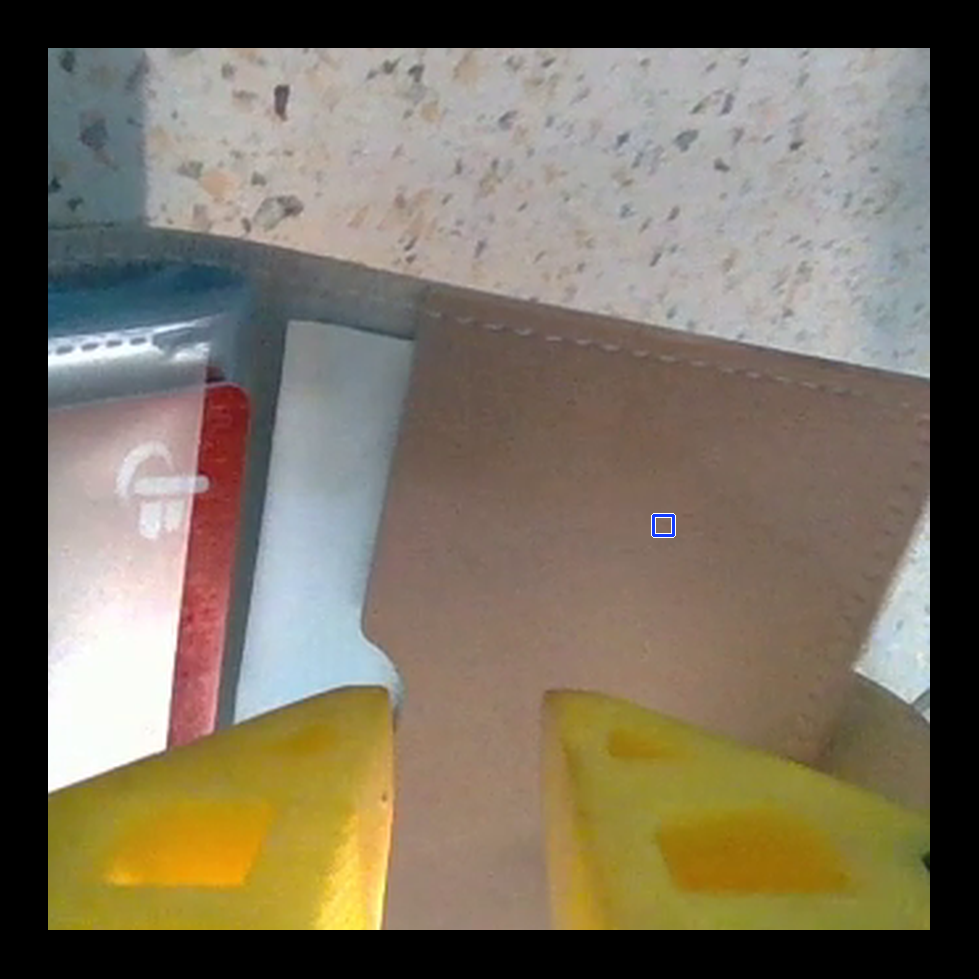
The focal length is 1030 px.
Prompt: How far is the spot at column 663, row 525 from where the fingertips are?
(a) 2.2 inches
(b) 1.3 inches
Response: b

